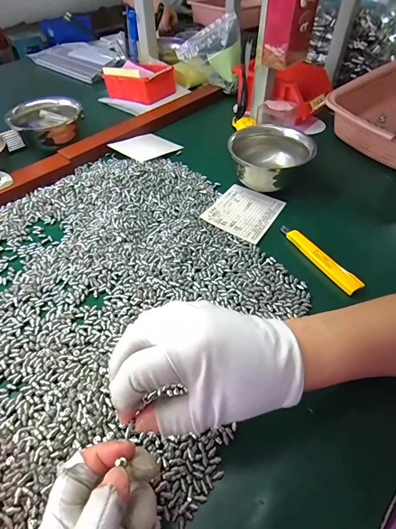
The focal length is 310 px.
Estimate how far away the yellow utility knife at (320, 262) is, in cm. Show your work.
Opposite edges: (282, 226), (357, 290)
Actual size across the view ≈ 12.5 cm
Size in pixels = √((357 - 282)² + (290 - 226)²) = 99 px
Distance = focal length · actual size / size in pixels = 310 · 12.5 / 99 = 39.1 cm
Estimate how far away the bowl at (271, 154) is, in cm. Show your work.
Opposite edges: (227, 149), (317, 149)
Actual size across the view ≈ 14.1 cm
Size in pixels = 317 - 227 = 90 px
Distance = focal length · actual size / size in pixels = 310 · 14.1 / 90 = 48.6 cm
